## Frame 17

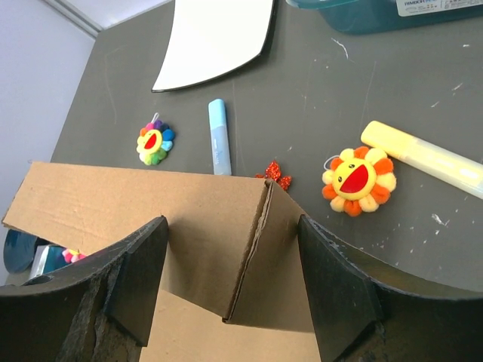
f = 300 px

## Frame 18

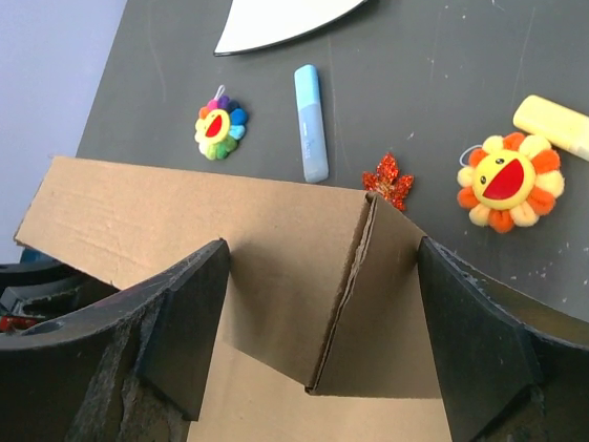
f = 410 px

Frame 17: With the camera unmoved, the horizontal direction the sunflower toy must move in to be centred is left.
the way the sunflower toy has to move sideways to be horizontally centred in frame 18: left.
